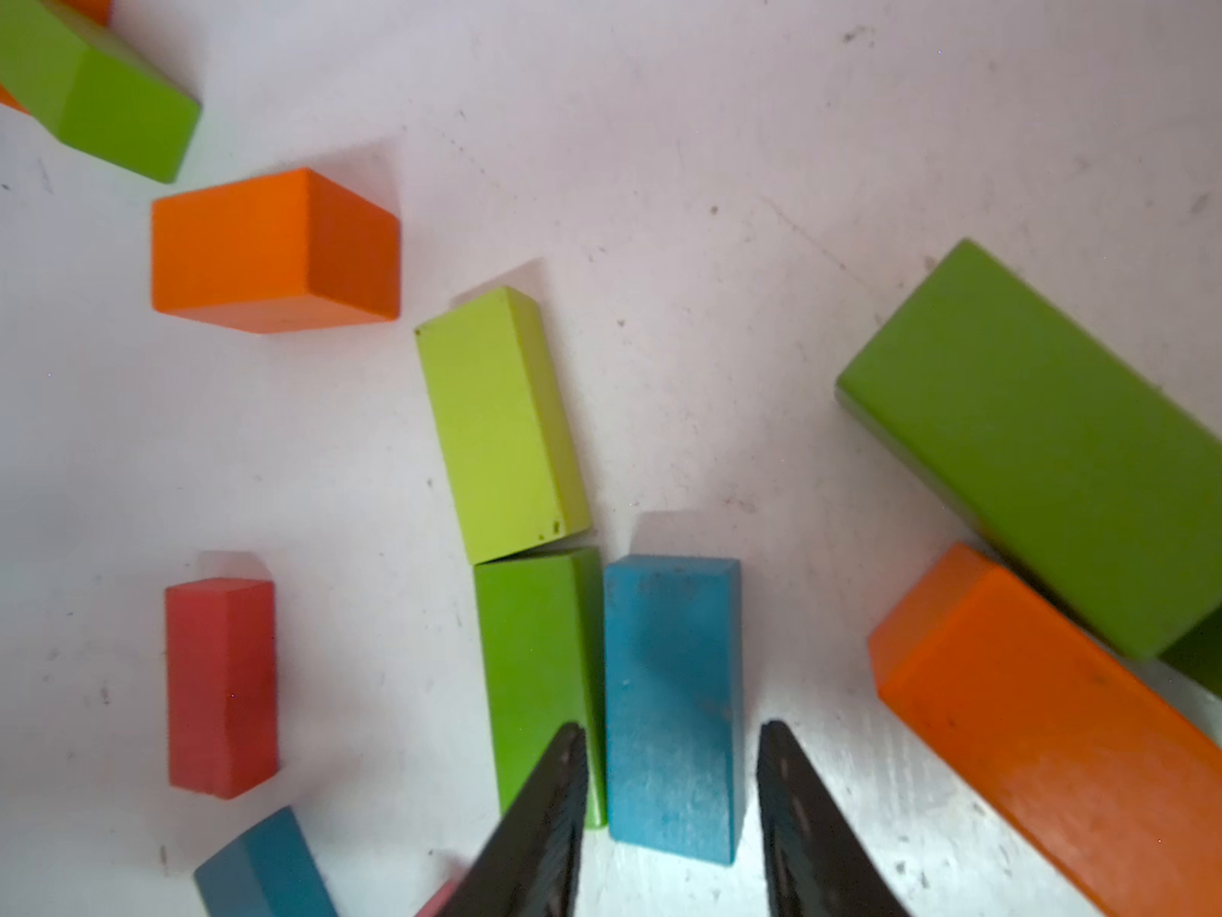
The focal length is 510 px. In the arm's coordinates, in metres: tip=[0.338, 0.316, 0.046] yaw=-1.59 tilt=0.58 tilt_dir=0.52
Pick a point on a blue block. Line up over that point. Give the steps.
Blue block: at (674, 600)
Where the gripper would land: (708, 705)
Gap right in the image ≈ -0.007 m
Gap up in the image ≈ 0.022 m
Image right, in the arm's axes = (cos(yaw), sin(yaw)) = (cos(-1.59), sin(-1.59)) = (-0.019, -1.000)
Image up, in the arm's axes = (-sin(yaw), cos(yaw)) = (1.000, -0.019)
Move = gap right × image right + gap up × image up = -0.007 × (-0.019, -1.000) + 0.022 × (1.000, -0.019) = (0.022, 0.007) m
Target = tip + move = (0.338, 0.316) + (0.022, 0.007) = (0.360, 0.323) m
Length of the move = √(0.022² + 0.007²) = 0.023 m
Already lined up (within 0.02 m)? 0.023 ≥ 0.02, so no
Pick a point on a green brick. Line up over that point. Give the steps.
Green brick: at (1086, 475)
Where the gripper would land: (708, 705)
Gap right in the image ≈ 0.064 m
Gap up in the image ≈ 0.048 m
Image right, in the arm's axes = (cos(yaw), sin(yaw)) = (cos(-1.59), sin(-1.59)) = (-0.019, -1.000)
Image up, in the arm's axes = (-sin(yaw), cos(yaw)) = (1.000, -0.019)
Move = gap right × image right + gap up × image up = 0.064 × (-0.019, -1.000) + 0.048 × (1.000, -0.019) = (0.047, -0.065) m
Target = tip + move = (0.338, 0.316) + (0.047, -0.065) = (0.385, 0.251) m
Length of the move = √(0.047² + (-0.065)²) = 0.080 m
Already lined up (within 0.02 m)? 0.080 ≥ 0.02, so no
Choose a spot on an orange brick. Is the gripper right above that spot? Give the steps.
Orange brick: at (1162, 829)
Where the gripper would land: (708, 705)
Gap right in the image ≈ 0.074 m
Gap up in the image ≈ -0.001 m
Image right, in the arm's axes = (cos(yaw), sin(yaw)) = (cos(-1.59), sin(-1.59)) = (-0.019, -1.000)
Image up, in the arm's axes = (-sin(yaw), cos(yaw)) = (1.000, -0.019)
Move = gap right × image right + gap up × image up = 0.074 × (-0.019, -1.000) + (-0.001) × (1.000, -0.019) = (-0.002, -0.074) m
Target = tip + move = (0.338, 0.316) + (-0.002, -0.074) = (0.336, 0.242) m
Length of the move = √((-0.002)² + (-0.074)²) = 0.074 m
Lined up (within 0.02 m)? 0.074 ≥ 0.02, so no
